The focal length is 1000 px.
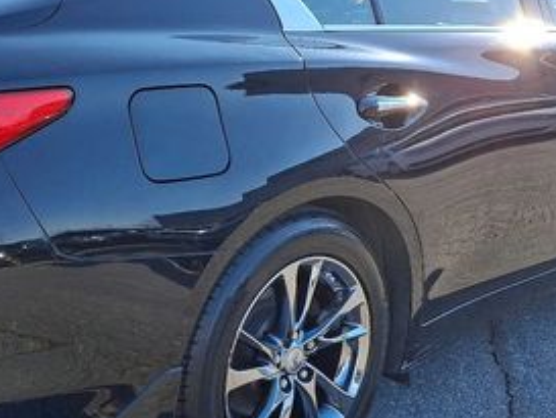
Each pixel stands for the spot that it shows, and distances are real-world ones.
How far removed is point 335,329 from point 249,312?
36 centimetres

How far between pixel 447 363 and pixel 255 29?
63.3 inches

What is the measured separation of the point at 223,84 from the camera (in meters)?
2.20

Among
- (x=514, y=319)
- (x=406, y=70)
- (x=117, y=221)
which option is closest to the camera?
(x=117, y=221)

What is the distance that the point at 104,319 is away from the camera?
2012 mm

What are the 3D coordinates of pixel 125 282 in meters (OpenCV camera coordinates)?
(-0.31, 0.15, 2.02)

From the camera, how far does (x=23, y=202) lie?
6.06ft

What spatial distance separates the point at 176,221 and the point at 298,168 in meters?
0.38

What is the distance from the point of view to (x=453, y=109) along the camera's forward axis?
9.21ft

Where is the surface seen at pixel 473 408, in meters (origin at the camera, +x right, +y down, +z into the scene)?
(0.61, 0.62, 3.19)

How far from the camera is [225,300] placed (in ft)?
7.31

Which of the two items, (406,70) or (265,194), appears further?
(406,70)

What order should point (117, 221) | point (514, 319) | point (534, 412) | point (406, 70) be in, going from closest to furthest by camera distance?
point (117, 221) → point (406, 70) → point (534, 412) → point (514, 319)

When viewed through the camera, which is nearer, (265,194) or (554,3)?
(265,194)

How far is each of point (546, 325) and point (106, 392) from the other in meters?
2.28

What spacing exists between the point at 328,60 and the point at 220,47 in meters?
0.34

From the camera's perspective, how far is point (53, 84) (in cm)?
192

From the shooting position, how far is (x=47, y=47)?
198cm

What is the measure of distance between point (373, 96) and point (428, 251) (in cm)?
51

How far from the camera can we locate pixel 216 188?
7.05 feet

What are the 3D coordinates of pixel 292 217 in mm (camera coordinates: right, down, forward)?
(32, 20, 2401)

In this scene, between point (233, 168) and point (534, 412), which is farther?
point (534, 412)

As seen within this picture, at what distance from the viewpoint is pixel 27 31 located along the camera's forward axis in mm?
1998
